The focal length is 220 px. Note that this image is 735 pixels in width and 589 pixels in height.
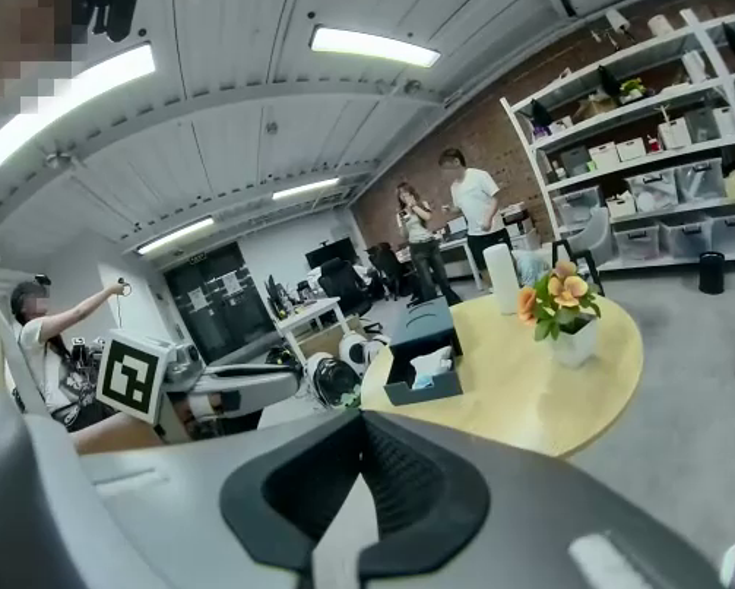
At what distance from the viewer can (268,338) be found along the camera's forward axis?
462.4 cm

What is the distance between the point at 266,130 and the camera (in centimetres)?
218.6

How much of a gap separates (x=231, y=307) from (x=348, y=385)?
4022mm

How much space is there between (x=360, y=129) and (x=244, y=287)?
3.825 metres

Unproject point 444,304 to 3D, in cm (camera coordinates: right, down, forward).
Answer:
(21.1, 2.7, 58.1)

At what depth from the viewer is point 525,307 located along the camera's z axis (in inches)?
11.08

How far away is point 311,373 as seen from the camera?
168.9 centimetres

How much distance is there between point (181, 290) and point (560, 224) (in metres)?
6.350

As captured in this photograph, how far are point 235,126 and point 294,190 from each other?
153.6 cm

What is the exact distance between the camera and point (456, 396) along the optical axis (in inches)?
13.28

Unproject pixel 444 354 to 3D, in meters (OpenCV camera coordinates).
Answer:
(0.150, 0.115, 0.406)

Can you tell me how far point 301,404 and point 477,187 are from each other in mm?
2613

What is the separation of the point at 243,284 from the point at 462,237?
4.393 meters

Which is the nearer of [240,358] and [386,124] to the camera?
[386,124]

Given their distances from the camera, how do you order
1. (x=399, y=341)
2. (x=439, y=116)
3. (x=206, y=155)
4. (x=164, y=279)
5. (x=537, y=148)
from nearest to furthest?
1. (x=399, y=341)
2. (x=537, y=148)
3. (x=206, y=155)
4. (x=439, y=116)
5. (x=164, y=279)

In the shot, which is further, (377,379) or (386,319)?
(386,319)

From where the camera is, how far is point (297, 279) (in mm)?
4794

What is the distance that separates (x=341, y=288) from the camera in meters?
2.874

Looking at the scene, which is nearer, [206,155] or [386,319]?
[206,155]

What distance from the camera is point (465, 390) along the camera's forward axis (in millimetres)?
340

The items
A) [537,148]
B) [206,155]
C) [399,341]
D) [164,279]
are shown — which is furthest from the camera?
[164,279]

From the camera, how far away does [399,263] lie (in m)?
3.268

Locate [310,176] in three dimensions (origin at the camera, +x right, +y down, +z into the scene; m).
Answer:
(-1.028, -2.165, 3.695)
